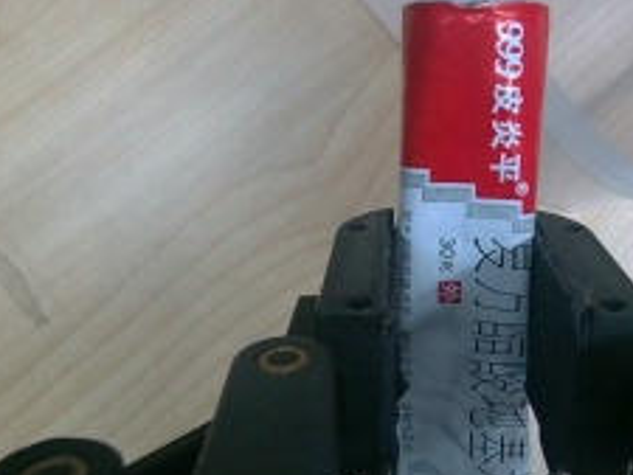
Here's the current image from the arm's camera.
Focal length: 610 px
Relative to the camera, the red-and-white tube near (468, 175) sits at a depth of 9 cm.
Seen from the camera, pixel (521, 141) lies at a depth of 9 cm.
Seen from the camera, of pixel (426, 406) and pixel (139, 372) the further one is pixel (139, 372).
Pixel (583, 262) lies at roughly 9 cm from the camera.
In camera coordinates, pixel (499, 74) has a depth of 9 cm.
